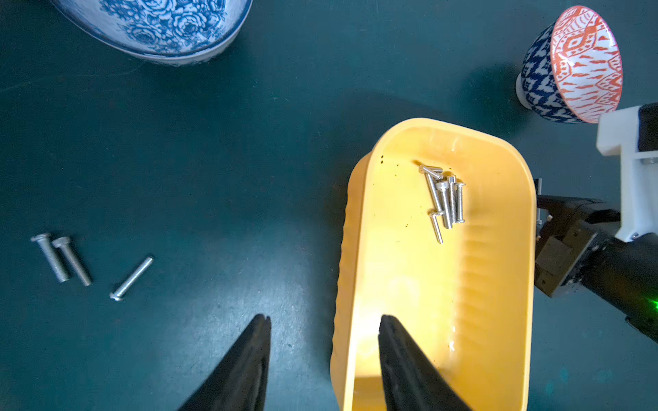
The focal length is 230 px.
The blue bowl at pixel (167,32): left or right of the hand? left
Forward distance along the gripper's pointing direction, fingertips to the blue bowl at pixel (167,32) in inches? ~4.5 inches
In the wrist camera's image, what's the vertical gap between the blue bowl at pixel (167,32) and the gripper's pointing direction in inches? 4.4 inches up
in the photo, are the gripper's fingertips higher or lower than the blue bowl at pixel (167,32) lower
